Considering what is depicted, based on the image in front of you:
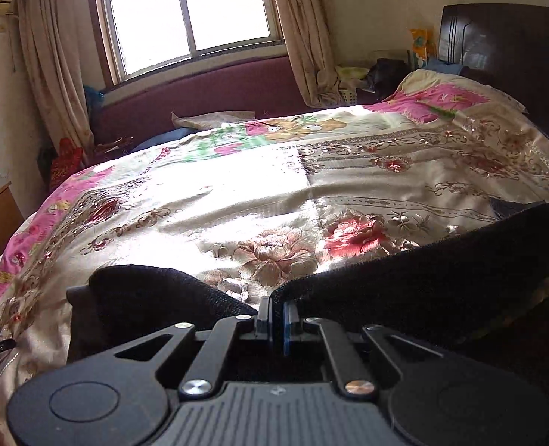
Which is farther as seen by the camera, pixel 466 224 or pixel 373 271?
pixel 466 224

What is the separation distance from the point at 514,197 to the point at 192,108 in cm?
194.4

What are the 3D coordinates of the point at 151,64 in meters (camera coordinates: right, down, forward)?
(-1.006, -1.323, 1.864)

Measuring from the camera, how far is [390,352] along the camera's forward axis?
7.2cm

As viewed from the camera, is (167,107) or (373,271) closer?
(373,271)

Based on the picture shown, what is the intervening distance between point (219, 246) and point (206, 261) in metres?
0.037

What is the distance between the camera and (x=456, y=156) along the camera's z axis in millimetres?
564

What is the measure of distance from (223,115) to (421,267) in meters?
1.817

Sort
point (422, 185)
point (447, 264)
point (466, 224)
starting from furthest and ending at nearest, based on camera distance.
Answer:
point (422, 185)
point (466, 224)
point (447, 264)

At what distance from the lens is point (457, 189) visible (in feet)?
1.527

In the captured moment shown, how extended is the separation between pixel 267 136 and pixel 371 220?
0.597 meters

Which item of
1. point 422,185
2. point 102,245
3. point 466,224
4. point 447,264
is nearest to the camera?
point 447,264

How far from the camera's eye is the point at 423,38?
1205 mm

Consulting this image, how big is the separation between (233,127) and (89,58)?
1.712 metres

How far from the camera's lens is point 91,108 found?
5.585ft

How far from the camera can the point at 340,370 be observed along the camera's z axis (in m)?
0.064

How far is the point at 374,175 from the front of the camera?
1.754 ft

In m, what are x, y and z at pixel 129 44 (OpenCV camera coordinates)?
(-1.199, -1.506, 1.730)

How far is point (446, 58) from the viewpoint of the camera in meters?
1.049

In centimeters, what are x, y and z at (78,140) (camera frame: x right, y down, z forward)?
(-145.7, -64.2, 164.4)

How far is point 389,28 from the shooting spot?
1460 mm

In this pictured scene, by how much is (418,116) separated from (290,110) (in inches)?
51.29

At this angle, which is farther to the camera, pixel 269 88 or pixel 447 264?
pixel 269 88
